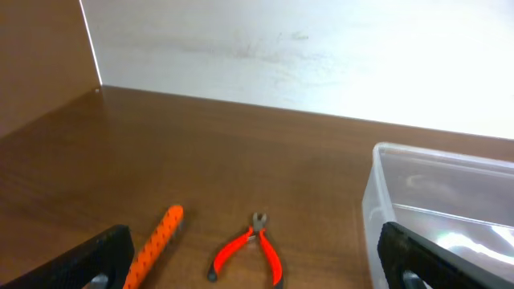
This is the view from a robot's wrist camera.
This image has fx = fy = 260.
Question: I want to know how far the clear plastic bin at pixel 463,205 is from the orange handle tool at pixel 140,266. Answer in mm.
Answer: 437

